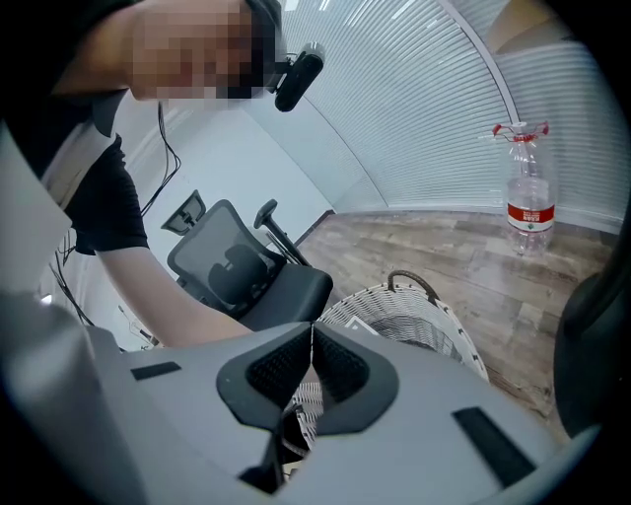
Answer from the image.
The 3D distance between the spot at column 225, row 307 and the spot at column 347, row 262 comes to 0.95 meters.
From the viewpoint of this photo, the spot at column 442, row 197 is 0.81 meters away.
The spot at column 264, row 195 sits 2.18 meters from the camera.
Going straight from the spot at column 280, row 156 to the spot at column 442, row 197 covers 2.21 meters.
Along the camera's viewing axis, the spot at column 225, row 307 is 0.73 meters out.
